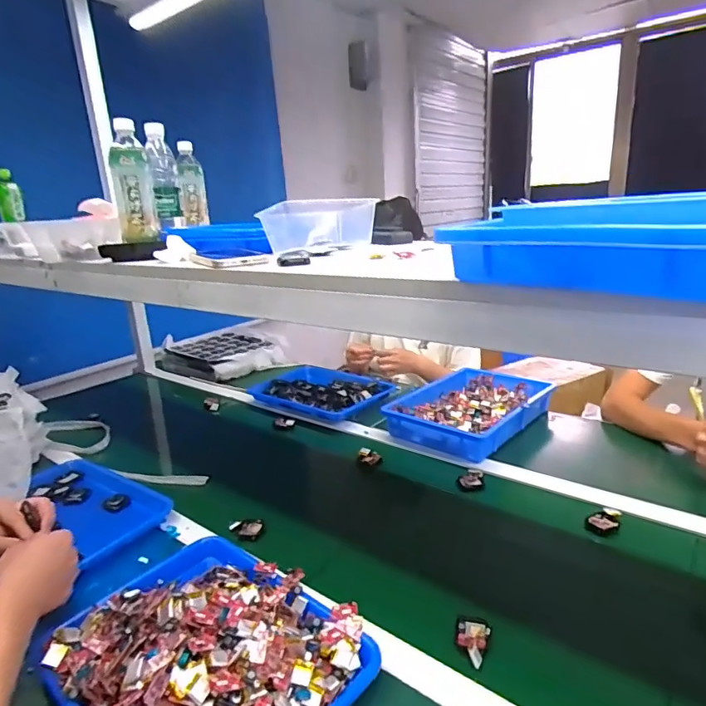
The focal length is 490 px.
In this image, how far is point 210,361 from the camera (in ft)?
4.661

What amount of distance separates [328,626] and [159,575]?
0.253 meters

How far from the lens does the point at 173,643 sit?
49.0cm

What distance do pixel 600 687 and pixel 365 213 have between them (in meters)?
0.622

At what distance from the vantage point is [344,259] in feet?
1.962

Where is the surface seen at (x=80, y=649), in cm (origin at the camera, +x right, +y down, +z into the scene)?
(-29.0, 31.5, 52.4)

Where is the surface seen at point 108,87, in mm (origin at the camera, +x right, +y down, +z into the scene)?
(-667, -724, 1342)

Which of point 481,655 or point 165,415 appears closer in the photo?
point 481,655

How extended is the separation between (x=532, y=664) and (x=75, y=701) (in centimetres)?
45.9

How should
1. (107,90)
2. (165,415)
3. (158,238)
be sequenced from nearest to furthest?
(158,238), (107,90), (165,415)

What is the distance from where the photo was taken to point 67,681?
0.487 metres

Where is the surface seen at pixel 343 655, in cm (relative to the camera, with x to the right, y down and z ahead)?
(-1.0, 31.4, 51.1)

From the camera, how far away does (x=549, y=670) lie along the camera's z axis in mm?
514

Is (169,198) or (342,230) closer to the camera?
(342,230)

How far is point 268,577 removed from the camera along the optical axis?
0.612 meters

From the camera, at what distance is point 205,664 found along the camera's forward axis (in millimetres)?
476

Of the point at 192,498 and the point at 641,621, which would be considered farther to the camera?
the point at 192,498

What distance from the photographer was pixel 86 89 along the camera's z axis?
4.084ft

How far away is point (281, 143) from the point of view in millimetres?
2382

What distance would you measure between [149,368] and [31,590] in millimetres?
1013

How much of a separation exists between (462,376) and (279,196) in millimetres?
1655

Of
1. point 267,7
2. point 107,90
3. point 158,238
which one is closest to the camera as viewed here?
point 158,238

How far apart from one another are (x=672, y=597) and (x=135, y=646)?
2.235 feet
